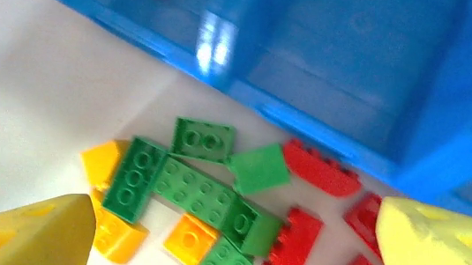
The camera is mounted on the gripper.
If this image were projected onto a thin screen and watched from in front of the screen, would the green lego at [199, 139] appear to the left or right of the green brick at [126, 198]?
A) right
B) left
A

An instruction says 'move ___ from the green brick at [126, 198] to reach the green lego at [199, 139]' in the camera's view. Which word would make it wrong, right or left?
A) left
B) right
A

A curtain is raised over the photo from its bottom edge. Which of the green brick at [126, 198] or the green lego at [199, 139] gets covered first?
A) the green brick
B) the green lego
A

